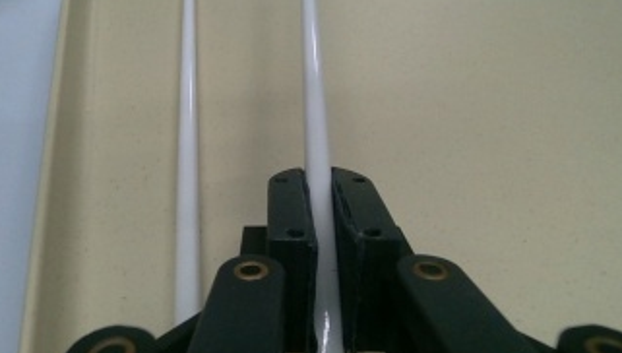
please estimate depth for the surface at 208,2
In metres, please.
0.175 m.

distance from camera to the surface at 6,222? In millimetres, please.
113 mm.

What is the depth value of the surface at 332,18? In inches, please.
7.1 in.

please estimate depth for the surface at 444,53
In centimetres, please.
17.7 cm.

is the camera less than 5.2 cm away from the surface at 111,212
No.

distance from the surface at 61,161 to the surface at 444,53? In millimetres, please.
148 mm.

